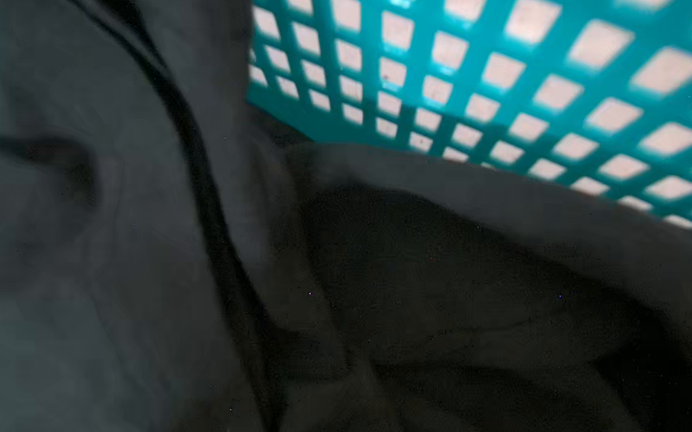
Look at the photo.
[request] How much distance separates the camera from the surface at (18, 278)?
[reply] 9.4 cm.
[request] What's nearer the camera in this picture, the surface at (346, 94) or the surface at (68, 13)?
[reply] The surface at (68, 13).
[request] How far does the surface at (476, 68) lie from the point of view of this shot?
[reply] 9.1 cm.
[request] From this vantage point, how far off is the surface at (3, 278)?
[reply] 9.5 cm.
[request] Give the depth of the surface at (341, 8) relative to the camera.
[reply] 9.2 cm.
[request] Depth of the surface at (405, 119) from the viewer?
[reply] 11.7 cm.
